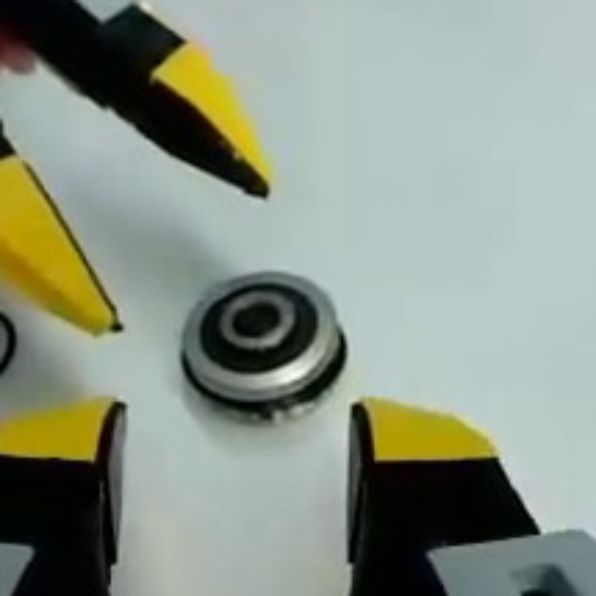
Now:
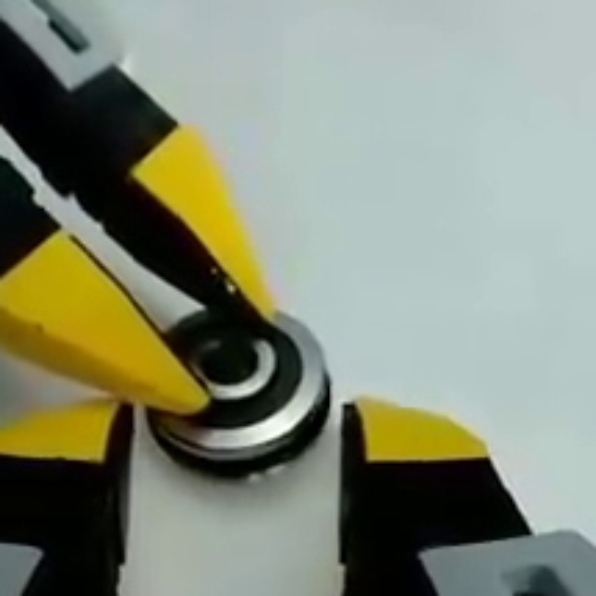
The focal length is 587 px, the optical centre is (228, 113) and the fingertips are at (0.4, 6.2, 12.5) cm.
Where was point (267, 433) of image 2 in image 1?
[284, 377]
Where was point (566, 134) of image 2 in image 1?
[576, 119]
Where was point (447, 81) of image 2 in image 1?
[466, 73]
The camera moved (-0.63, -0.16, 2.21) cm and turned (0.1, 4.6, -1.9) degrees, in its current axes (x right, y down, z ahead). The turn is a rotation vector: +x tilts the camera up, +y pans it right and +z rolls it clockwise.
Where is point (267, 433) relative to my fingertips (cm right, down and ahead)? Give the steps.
Match in image 1: (284, 377)
Lens distortion: too large to triangulate
Depth by eye ≈ 11.0 cm
Right of the camera ≈ 0.8 cm
Down from the camera ≈ 6.7 cm
From the fingertips = (right, down, depth) − fingertips = (0.8, 6.7, 11.0) − (0.4, 6.2, 12.5) = (0.4, 0.5, -1.5) cm
Between the fingers? yes
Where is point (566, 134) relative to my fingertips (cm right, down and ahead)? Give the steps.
Match in image 1: (576, 119)
Lens distortion: too large to triangulate
Depth by eye ≈ 22.1 cm
Right of the camera ≈ 14.4 cm
Down from the camera ≈ 0.9 cm
From the fingertips = (right, down, depth) − fingertips = (14.4, 0.9, 22.1) − (0.4, 6.2, 12.5) = (14.0, -5.3, 9.6) cm
Between the fingers? no
